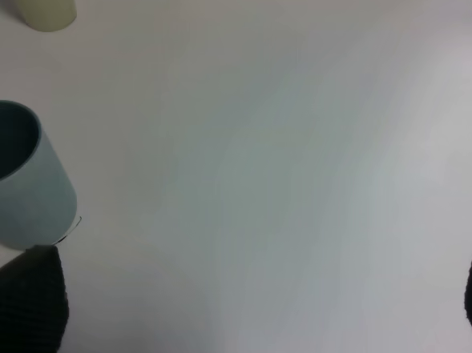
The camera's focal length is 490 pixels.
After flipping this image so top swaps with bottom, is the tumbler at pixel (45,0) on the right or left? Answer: left
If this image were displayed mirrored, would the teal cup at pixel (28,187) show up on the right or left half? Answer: right
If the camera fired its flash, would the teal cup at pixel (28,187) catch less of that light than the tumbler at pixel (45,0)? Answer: no
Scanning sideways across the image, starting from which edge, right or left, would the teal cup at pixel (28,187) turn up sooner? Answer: left
